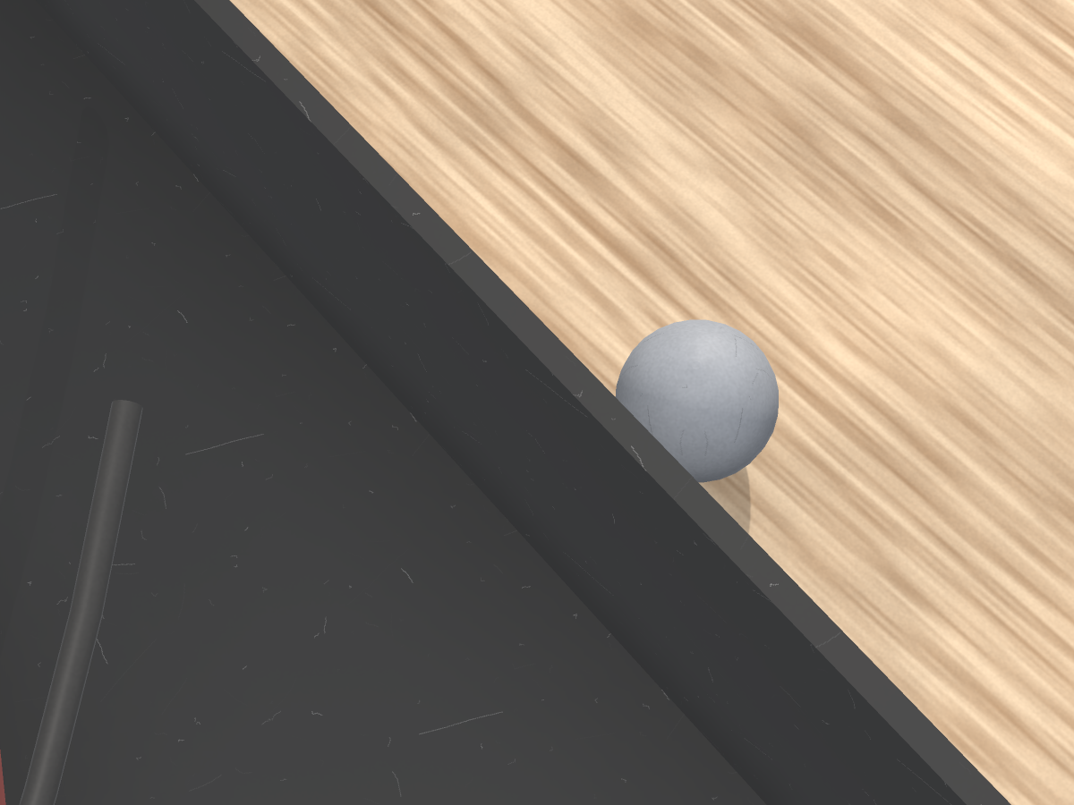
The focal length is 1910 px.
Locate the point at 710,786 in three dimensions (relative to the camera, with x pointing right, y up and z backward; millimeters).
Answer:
(34, -76, -380)

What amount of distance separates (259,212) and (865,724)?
19.3 cm

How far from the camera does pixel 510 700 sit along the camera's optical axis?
390mm

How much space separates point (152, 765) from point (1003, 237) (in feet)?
0.714

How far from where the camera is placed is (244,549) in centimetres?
40.9

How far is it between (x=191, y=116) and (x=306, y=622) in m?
0.109

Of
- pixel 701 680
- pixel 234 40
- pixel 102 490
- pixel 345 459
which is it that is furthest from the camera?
pixel 345 459

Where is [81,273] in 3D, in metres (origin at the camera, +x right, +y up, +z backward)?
(-0.105, 0.030, -0.441)

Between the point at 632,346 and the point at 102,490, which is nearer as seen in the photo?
the point at 102,490

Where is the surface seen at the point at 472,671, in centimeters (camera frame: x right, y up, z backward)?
(-1.3, -5.5, -39.4)

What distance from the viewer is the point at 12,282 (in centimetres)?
44.2

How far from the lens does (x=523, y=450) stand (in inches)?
13.63

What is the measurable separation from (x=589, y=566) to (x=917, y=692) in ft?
0.247

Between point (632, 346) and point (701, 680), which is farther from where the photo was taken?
point (632, 346)

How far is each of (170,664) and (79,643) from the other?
3.8cm

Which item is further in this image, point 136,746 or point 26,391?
point 26,391

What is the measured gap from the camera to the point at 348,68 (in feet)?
1.518

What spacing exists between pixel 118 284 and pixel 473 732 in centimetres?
13.6

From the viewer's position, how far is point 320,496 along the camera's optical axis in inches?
16.25

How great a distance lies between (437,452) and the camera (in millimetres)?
415

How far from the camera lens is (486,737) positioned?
15.26 inches

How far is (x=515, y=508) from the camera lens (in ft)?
1.283

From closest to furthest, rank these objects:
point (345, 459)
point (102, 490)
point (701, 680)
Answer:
point (701, 680), point (102, 490), point (345, 459)
